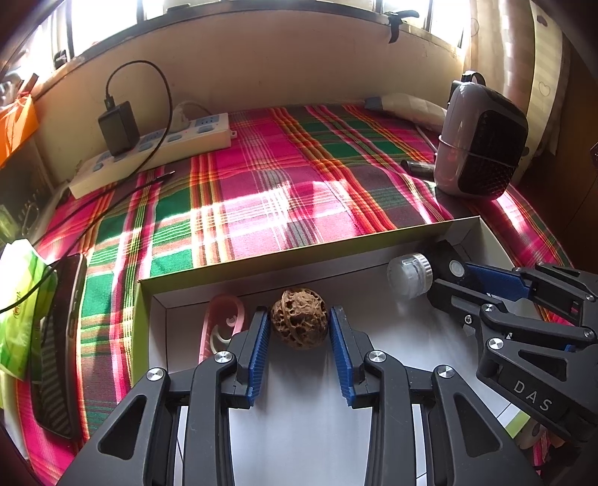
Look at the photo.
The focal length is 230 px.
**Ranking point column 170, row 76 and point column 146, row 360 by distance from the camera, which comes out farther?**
point column 170, row 76

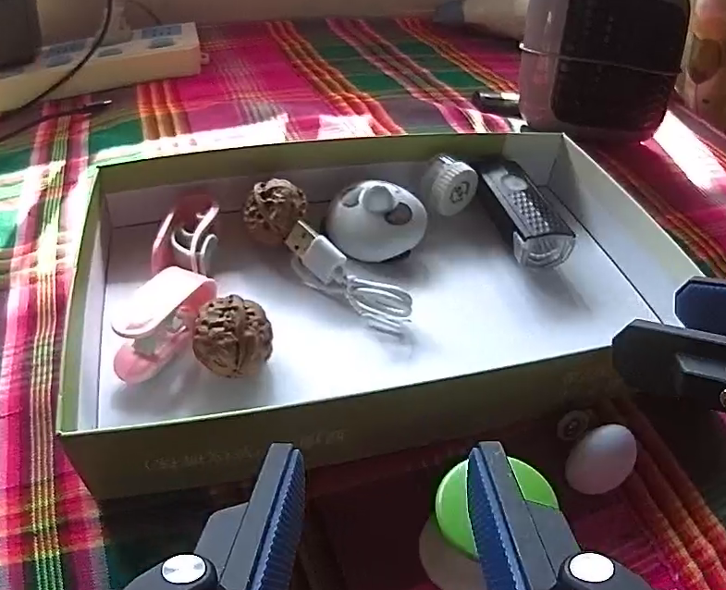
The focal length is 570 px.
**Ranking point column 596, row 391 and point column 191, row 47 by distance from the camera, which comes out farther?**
point column 191, row 47

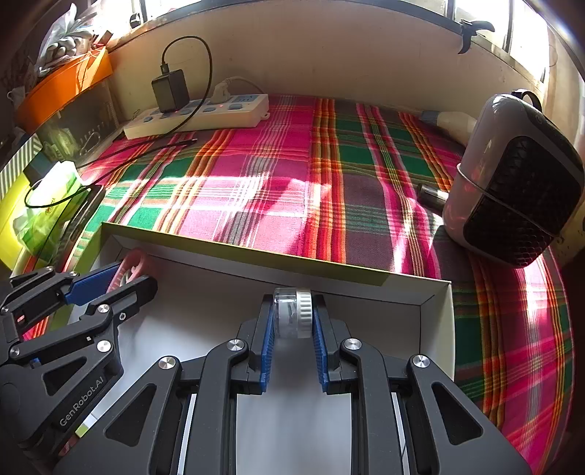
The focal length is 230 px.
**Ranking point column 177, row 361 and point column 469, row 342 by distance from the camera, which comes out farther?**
point column 469, row 342

